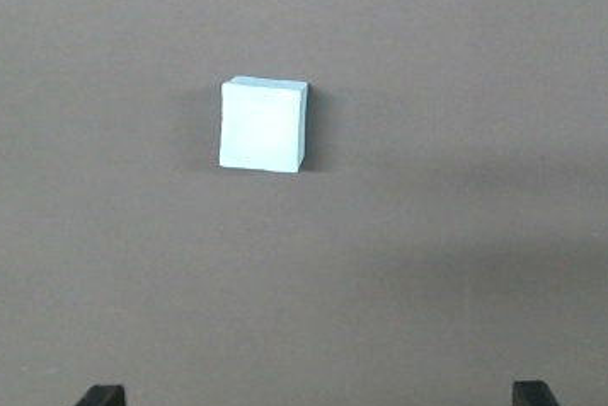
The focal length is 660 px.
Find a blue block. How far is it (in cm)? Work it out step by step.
Location: (263, 133)
Edge pixels: (260, 169), (265, 78)
Size in pixels = sqrt((265 - 260)^2 + (169 - 78)^2) = 91 px
Real size: about 6.7 cm
Depth = focal length * real size / size in pixels = 660 * 6.7 / 91 = 48.6 cm
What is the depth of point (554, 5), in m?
0.52
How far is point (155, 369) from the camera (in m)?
0.60
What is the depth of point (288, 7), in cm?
52.3
